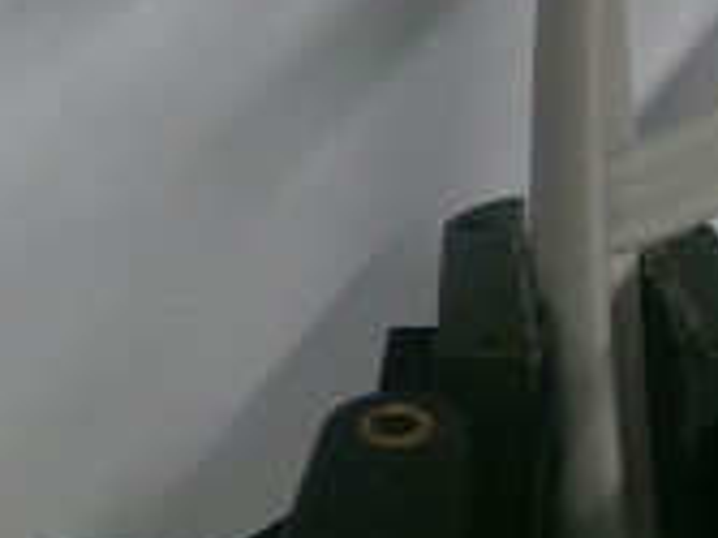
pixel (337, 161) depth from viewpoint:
12.5 cm
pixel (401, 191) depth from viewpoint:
12.3 cm
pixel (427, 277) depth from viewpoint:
11.9 cm
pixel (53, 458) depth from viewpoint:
11.7 cm
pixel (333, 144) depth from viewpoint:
12.6 cm
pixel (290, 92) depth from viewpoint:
12.9 cm
